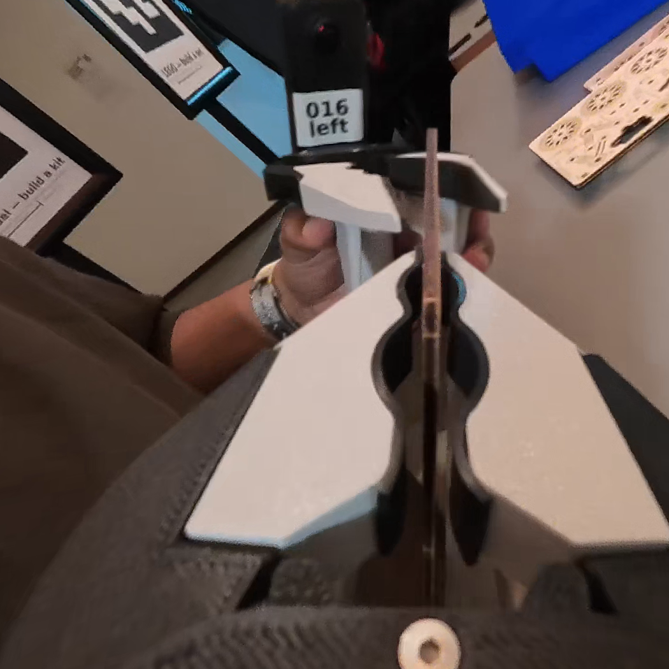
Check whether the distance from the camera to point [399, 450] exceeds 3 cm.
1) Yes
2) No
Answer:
1
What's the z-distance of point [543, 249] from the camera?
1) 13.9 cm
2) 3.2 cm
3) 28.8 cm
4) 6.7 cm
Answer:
3
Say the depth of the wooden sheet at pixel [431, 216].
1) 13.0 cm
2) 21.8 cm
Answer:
1
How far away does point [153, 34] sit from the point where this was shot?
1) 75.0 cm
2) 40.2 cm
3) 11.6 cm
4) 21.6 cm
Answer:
1
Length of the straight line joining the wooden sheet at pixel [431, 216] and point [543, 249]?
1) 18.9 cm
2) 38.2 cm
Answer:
1
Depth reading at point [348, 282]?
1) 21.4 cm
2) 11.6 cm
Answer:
1
